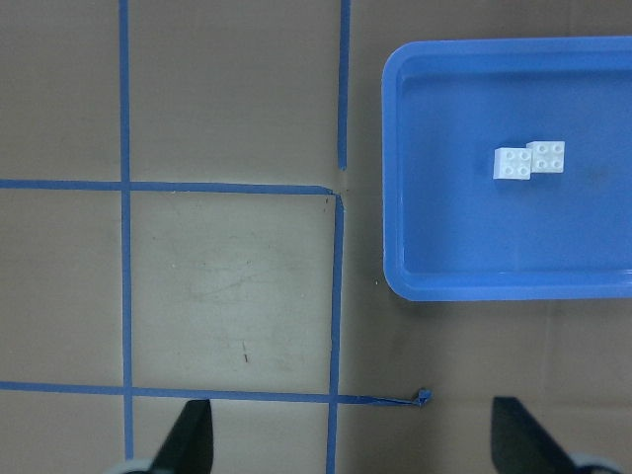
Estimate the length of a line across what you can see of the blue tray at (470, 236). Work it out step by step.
Real span ≈ 26.2 cm
Edges: (506, 39), (509, 298)
Span in pixels = √((509 - 506)² + (298 - 39)²) = 259 px
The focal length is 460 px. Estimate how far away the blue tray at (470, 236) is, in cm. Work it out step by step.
Depth = focal length · real span / span in pixels = 460 · 26.2 / 259 = 46.5 cm
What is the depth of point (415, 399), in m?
0.52
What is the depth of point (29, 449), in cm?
54.5
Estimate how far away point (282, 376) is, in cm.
52.6
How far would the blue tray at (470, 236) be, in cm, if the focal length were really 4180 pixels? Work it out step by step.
Depth = focal length · real span / span in pixels = 4180 · 26.2 / 259 = 422.8 cm
